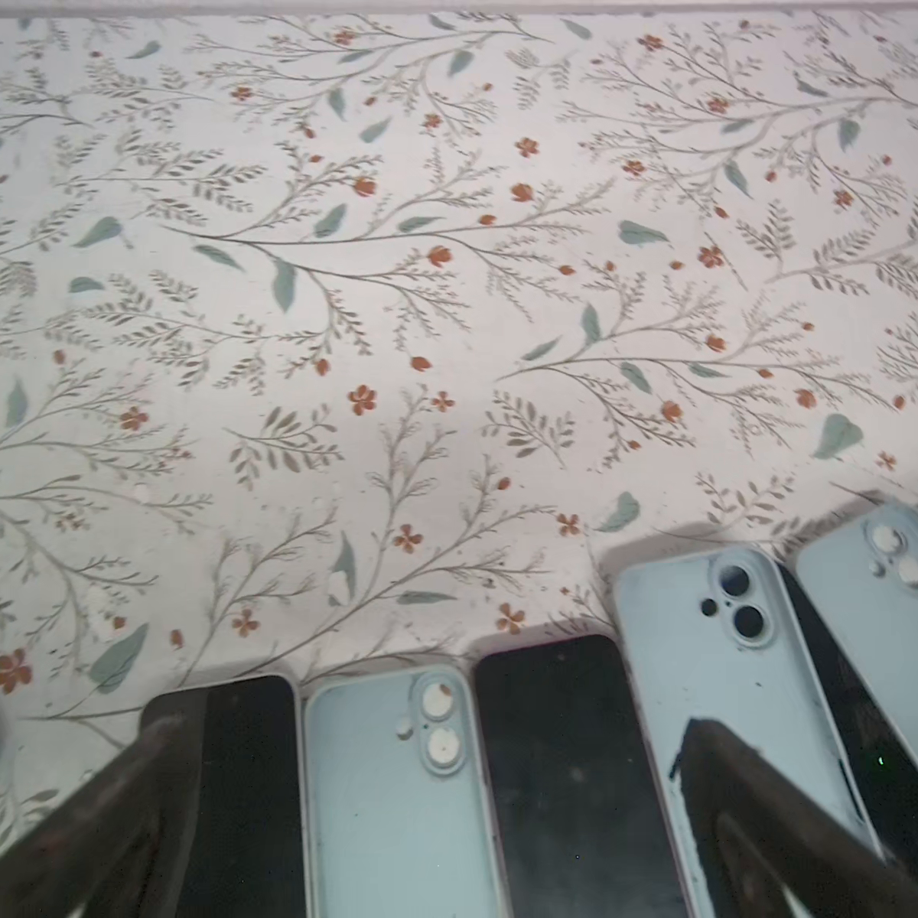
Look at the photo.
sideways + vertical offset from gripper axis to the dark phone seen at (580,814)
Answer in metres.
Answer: In the gripper's frame, pointing the fingers straight at the dark phone seen at (580,814) calls for a shift of 0.062 metres to the right and 0.135 metres down.
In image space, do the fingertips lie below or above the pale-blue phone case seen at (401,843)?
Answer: The fingertips appear above the pale-blue phone case seen at (401,843) in the image.
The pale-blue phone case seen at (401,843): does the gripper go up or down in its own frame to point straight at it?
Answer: In gripper coordinates, pointing straight at the pale-blue phone case seen at (401,843) requires the gripper to move down.
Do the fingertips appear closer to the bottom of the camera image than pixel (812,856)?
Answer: No.
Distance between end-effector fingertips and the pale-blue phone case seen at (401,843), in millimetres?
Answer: The fingertips are 161 millimetres from the pale-blue phone case seen at (401,843).
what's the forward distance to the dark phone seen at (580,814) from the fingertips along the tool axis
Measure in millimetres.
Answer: I'd say 67 millimetres.
